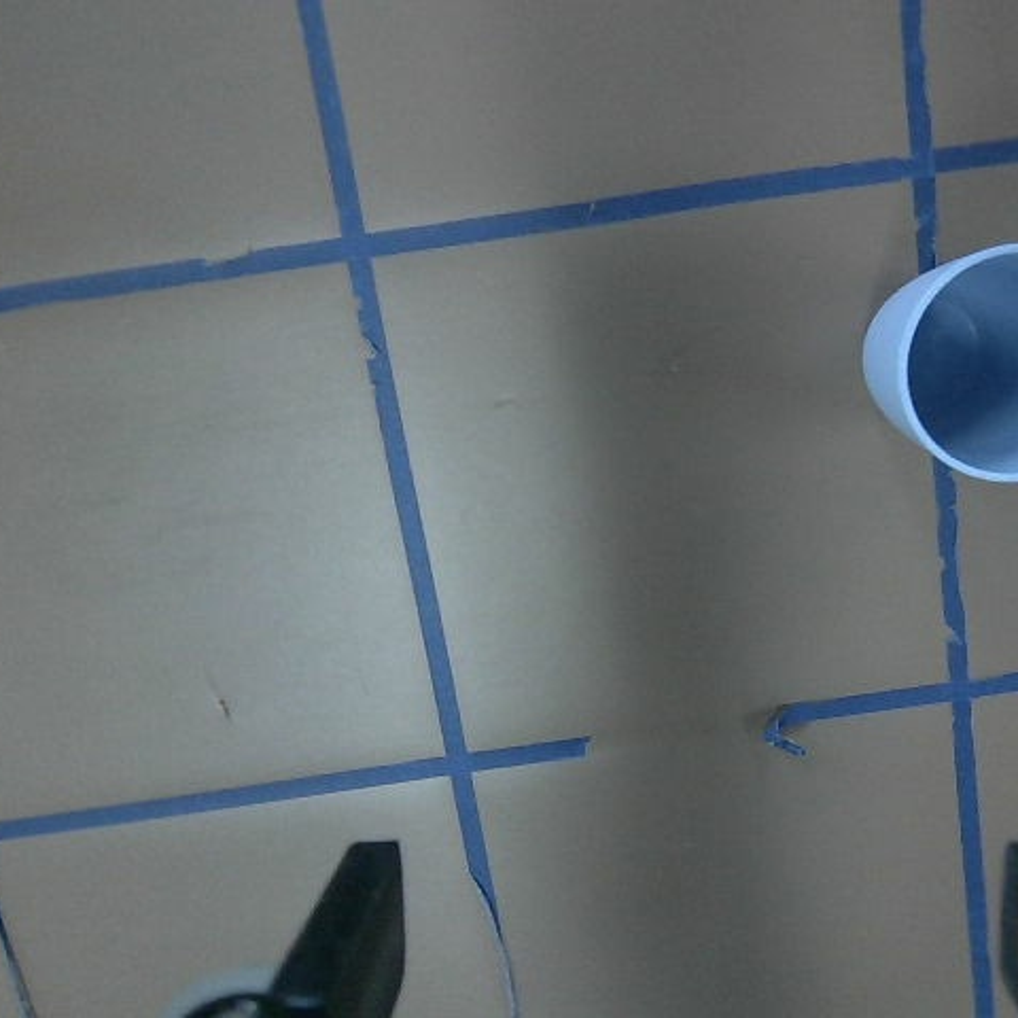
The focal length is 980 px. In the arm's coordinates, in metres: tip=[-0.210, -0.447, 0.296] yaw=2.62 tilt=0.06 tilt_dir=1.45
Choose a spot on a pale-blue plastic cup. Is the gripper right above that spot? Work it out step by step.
Pale-blue plastic cup: pixel (1002, 355)
Where the gripper would land: (631, 536)
Offset right in the image ≈ 0.162 m
Offset up in the image ≈ 0.082 m
Image right, in the arm's axes = (cos(yaw), sin(yaw)) = (cos(2.62), sin(2.62)) = (-0.867, 0.498)
Image up, in the arm's axes = (-sin(yaw), cos(yaw)) = (-0.498, -0.867)
Move = offset right × image right + offset up × image up = 0.162 × (-0.867, 0.498) + 0.082 × (-0.498, -0.867) = (-0.181, 0.010) m
Goal = tip + move = (-0.210, -0.447) + (-0.181, 0.010) = (-0.391, -0.437) m
Distance to move = √((-0.181)² + 0.010²) = 0.181 m
Lined up (within 0.02 m)? 0.181 ≥ 0.02, so no
